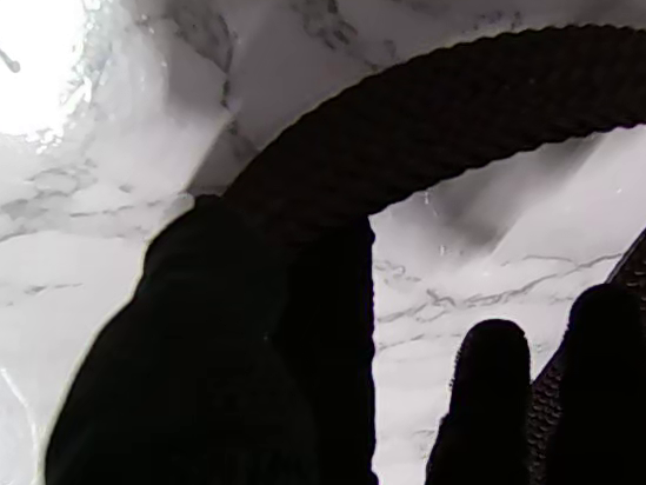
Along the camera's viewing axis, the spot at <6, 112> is 13 centimeters out.
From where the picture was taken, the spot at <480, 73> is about 10 centimeters away.
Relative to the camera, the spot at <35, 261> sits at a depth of 15 centimeters.
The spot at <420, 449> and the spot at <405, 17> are 18 centimeters apart.
